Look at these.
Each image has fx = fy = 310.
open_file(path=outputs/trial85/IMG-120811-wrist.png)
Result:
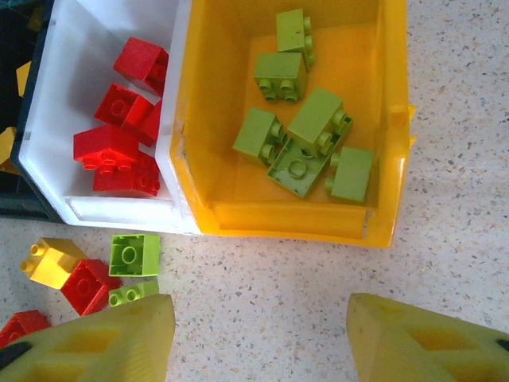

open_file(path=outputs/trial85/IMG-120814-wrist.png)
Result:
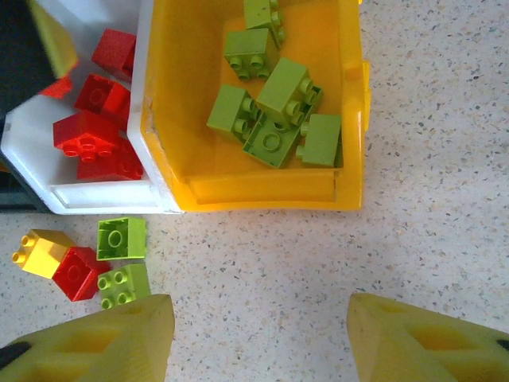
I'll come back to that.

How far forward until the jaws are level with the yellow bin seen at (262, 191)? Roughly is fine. It's 10 centimeters.
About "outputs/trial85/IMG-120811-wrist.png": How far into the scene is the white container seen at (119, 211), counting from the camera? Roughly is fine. It's about 22 centimeters away.
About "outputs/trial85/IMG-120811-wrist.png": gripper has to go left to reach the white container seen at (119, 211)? yes
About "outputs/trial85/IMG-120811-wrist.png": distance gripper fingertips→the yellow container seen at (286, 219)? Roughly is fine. I'd put it at 10 centimeters.
